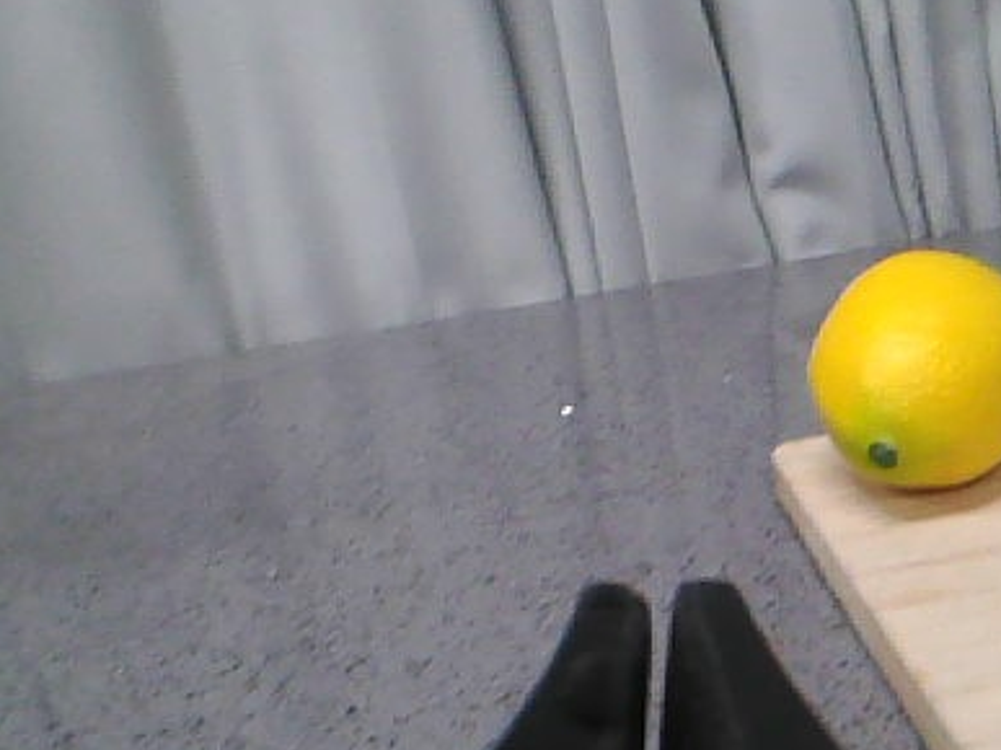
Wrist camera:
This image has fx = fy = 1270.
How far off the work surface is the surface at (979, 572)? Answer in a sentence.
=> It's 1.9 cm up.
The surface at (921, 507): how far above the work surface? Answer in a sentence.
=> Its height is 2.0 cm.
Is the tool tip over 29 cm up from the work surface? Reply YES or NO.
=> NO
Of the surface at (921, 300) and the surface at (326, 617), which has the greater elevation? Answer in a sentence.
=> The surface at (921, 300) is higher.
